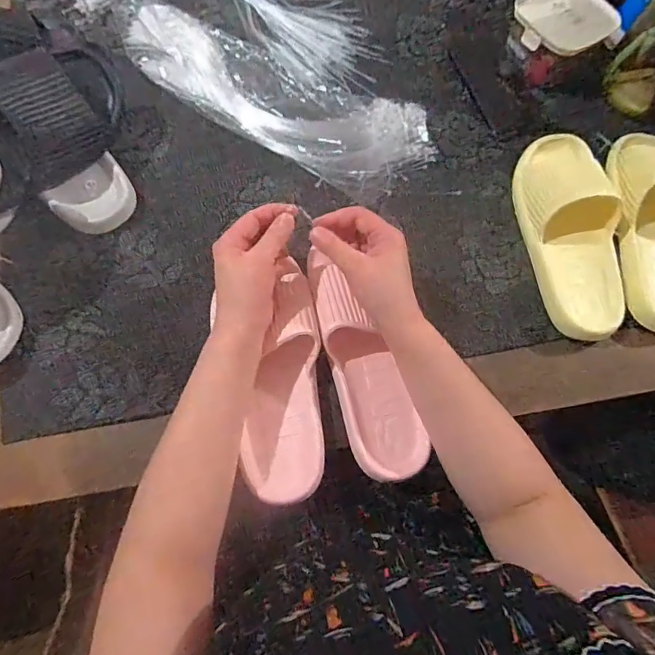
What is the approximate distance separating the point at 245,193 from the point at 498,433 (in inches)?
15.33

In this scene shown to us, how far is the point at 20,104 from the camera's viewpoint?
47.7 cm

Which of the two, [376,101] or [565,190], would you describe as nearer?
[565,190]

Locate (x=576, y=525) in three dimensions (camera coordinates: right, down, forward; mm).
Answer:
(208, 165, 402)

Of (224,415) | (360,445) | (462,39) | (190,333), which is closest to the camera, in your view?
(224,415)

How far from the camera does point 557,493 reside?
0.42 m

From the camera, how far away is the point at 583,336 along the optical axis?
0.52 metres

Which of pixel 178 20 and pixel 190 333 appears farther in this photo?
pixel 178 20

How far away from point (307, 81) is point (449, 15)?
23.9 centimetres

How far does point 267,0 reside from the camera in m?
0.67

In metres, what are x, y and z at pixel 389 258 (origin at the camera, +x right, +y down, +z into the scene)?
(0.057, -0.064, 0.444)

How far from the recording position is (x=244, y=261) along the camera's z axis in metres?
0.45

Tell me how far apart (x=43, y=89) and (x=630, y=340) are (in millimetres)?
682

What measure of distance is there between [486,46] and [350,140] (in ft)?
0.87

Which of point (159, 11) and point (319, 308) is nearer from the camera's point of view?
point (319, 308)

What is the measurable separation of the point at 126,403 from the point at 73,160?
0.28 meters

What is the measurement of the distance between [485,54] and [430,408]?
521mm

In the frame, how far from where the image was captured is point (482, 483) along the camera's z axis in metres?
0.44

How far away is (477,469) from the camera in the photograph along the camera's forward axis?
1.441 feet

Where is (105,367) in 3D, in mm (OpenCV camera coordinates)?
(-233, 42, 506)

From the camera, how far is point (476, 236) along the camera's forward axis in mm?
568

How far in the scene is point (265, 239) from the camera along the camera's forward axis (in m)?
0.45

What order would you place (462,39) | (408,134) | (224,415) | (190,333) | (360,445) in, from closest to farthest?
(224,415)
(360,445)
(190,333)
(408,134)
(462,39)
